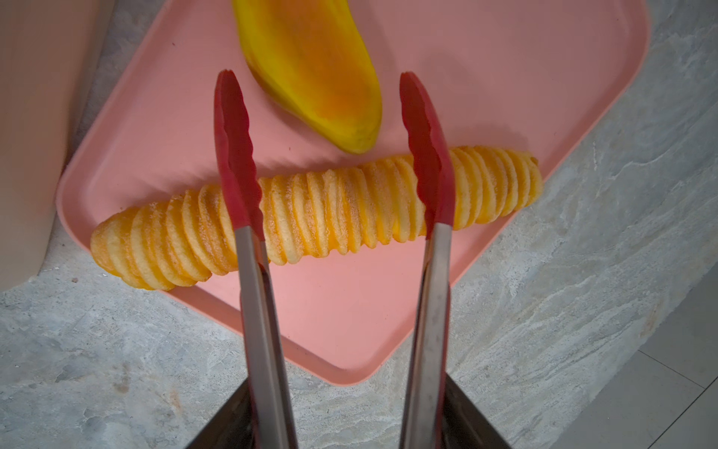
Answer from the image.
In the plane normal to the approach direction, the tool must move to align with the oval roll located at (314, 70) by 19 mm left and 102 mm up.
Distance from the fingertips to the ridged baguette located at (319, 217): 97 mm.
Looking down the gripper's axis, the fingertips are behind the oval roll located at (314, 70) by 92 mm.
